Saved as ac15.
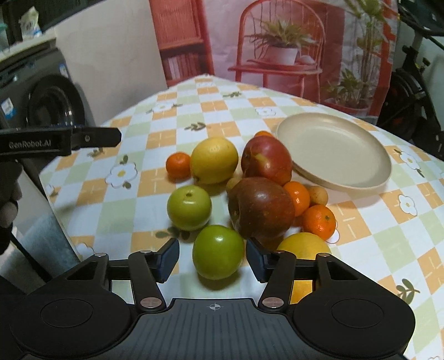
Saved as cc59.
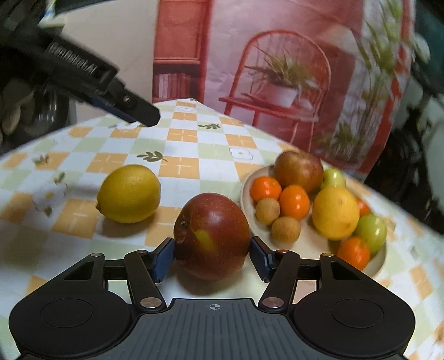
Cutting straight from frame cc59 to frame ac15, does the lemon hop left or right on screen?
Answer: Right.
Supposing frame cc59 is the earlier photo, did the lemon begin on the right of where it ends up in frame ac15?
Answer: No.
